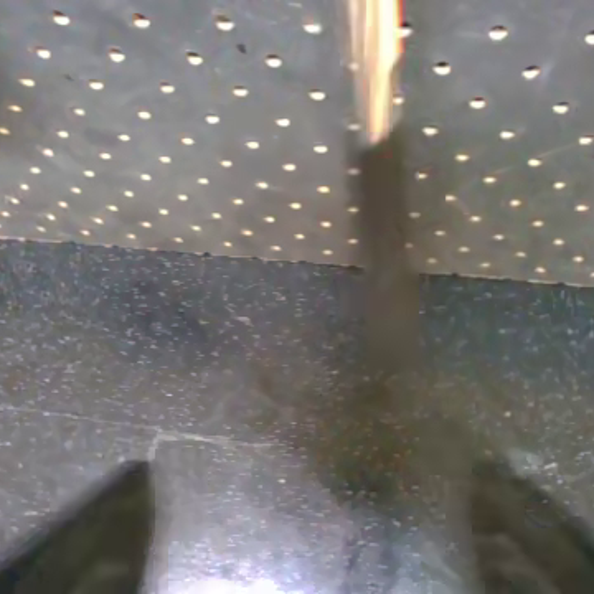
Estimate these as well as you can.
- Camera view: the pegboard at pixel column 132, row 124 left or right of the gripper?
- left
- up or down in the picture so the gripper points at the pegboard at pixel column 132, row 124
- up
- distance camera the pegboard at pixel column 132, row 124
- ~20.3cm
